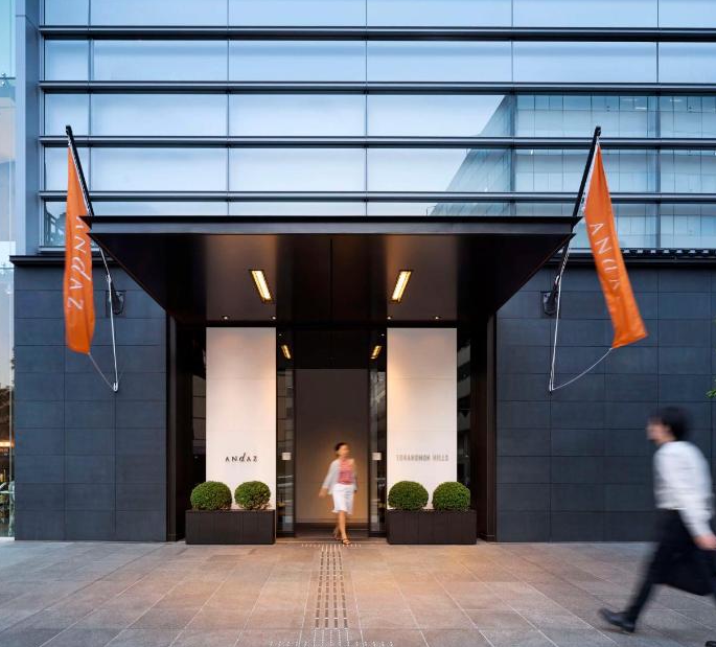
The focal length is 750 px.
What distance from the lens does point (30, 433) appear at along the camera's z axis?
44.4 feet

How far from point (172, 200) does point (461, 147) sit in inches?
219

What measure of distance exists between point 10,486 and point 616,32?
47.0ft

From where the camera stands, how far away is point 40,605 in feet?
28.1

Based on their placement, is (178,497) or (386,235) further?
(178,497)

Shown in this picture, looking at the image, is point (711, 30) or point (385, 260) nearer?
point (385, 260)

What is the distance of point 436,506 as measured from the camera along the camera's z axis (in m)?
13.3

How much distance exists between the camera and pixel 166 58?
46.5ft

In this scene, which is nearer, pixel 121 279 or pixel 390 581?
pixel 390 581

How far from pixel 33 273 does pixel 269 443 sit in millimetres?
5354

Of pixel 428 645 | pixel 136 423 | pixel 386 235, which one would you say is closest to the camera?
pixel 428 645

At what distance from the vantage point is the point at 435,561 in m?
11.5

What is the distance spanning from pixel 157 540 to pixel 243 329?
411 centimetres

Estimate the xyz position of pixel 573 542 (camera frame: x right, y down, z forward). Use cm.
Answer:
(382, 389, 1360)

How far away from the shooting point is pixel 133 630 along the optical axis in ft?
24.6

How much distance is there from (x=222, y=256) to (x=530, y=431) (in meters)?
6.86

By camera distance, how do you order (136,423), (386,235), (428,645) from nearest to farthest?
(428,645) < (386,235) < (136,423)

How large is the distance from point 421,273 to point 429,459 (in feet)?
15.5

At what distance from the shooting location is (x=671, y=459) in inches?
275

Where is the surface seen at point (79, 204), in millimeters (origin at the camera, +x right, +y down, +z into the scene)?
(-4328, -1854, 11530)

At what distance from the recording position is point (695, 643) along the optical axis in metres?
7.18

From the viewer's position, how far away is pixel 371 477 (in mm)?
14316

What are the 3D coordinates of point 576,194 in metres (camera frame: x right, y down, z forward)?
(4.12, -2.43, 14.23)
